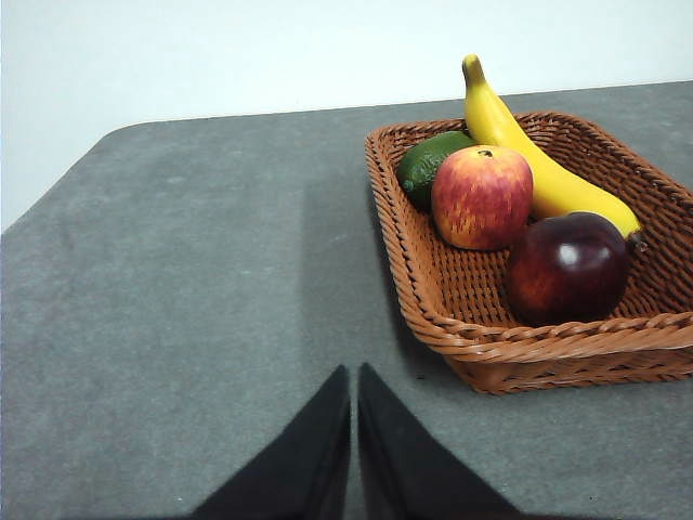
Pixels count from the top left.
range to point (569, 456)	9 in
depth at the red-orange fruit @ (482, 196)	13 in
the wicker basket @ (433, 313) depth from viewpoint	9 in
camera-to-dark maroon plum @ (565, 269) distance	10 in
